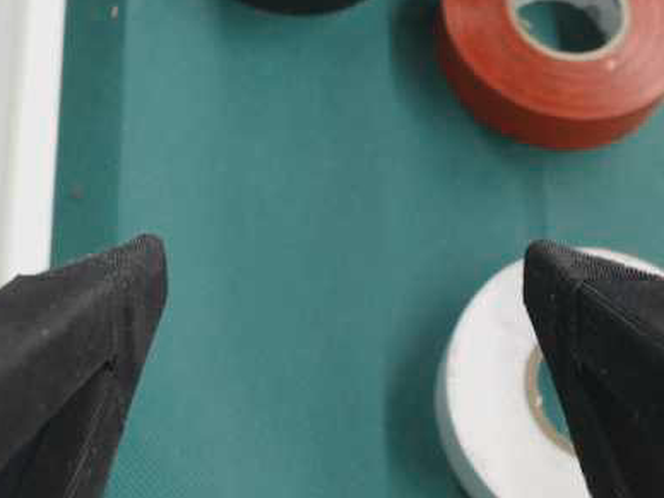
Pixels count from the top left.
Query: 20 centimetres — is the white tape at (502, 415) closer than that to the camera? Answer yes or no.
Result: no
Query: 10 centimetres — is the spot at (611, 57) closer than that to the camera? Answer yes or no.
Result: no
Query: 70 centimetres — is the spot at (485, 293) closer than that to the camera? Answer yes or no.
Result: yes
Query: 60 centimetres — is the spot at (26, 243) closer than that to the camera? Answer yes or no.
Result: yes
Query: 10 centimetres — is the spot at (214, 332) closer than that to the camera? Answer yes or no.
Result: no
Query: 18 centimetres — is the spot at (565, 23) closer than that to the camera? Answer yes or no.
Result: no
